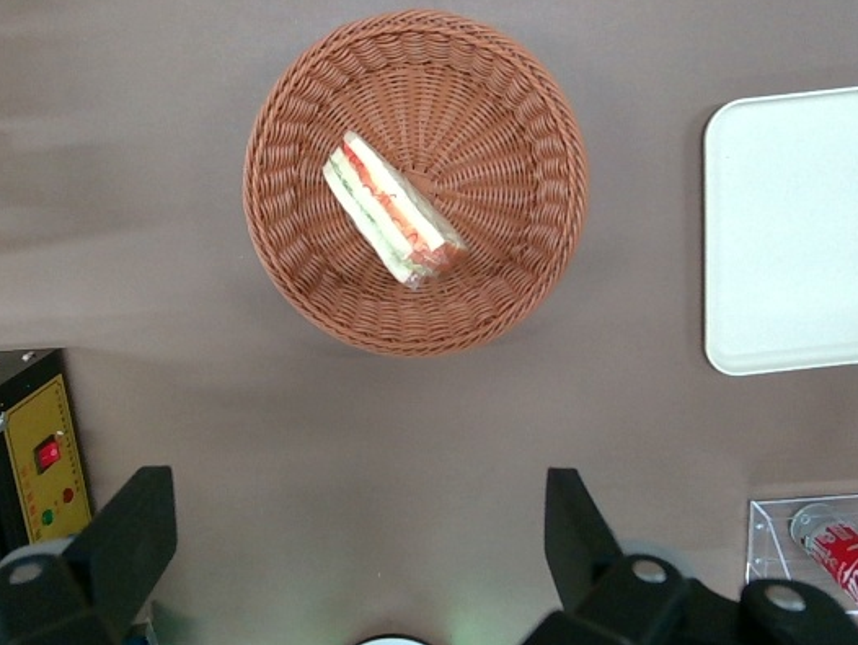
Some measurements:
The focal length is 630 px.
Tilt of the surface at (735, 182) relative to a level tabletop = 1 deg
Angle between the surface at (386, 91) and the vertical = 87 deg
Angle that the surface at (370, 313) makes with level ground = 49 deg
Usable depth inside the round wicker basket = 4.6 cm
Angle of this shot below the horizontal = 73 deg
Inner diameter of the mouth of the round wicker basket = 27.6 cm
